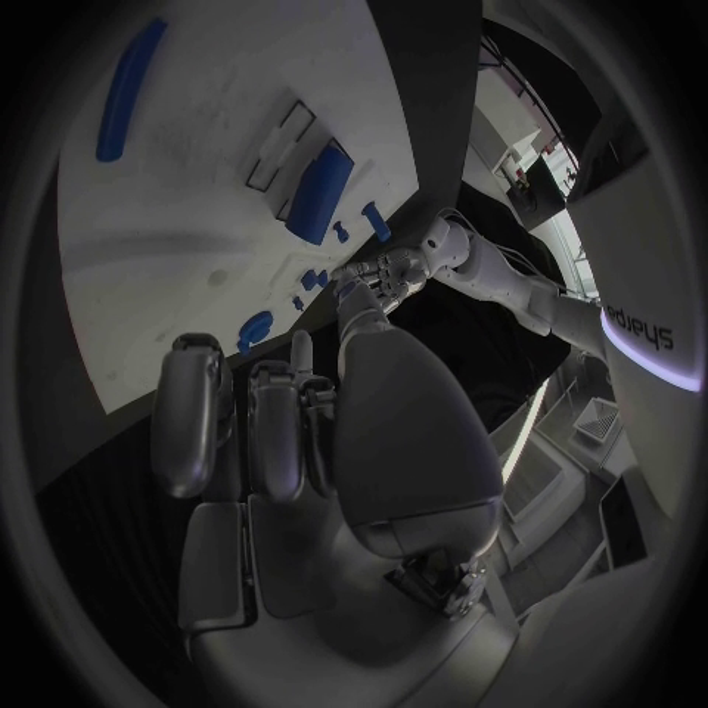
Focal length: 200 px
> What depth does the camera see point (x=409, y=167) at?
a) 22.1 cm
b) 47.7 cm
c) 10.2 cm
a
> Need the farther of the block @ (x=317, y=193) and point (x=499, y=347) from the camera.
a) point (x=499, y=347)
b) the block @ (x=317, y=193)
a
> From where this photo was taken, how far away is point (x=416, y=151)?
a) 12.5 cm
b) 19.6 cm
c) 7.9 cm
b
